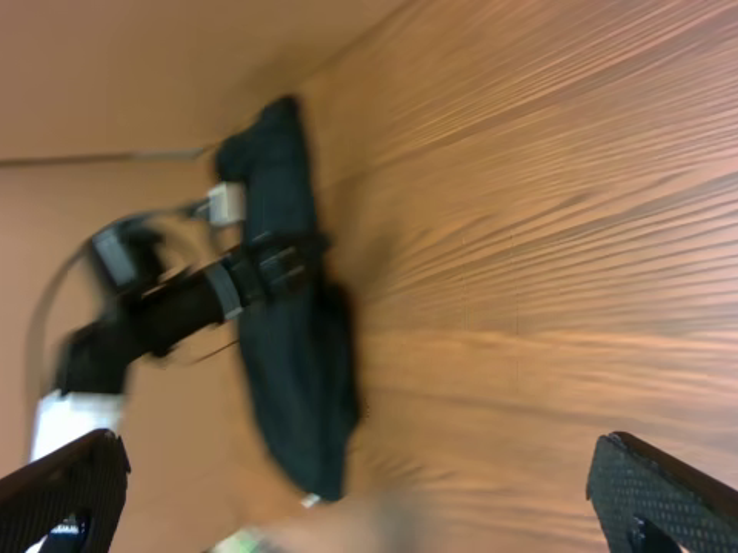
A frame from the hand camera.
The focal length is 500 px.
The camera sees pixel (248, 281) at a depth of 49.8 cm.
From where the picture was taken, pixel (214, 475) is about 104.3 cm away.
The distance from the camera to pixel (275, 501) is 93.3 cm.
